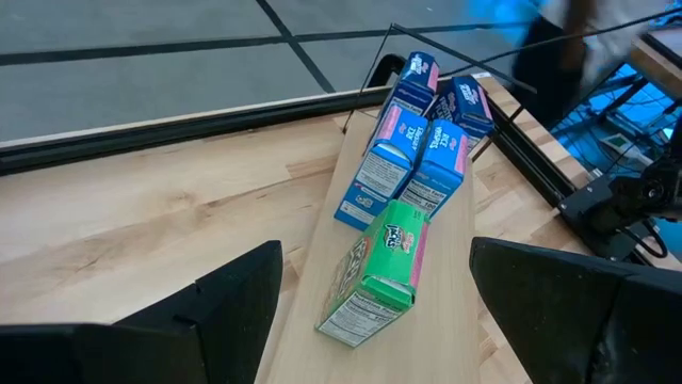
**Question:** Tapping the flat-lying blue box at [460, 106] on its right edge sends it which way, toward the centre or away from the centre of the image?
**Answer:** toward the centre

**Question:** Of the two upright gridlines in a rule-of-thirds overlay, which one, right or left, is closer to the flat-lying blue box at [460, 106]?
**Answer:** right

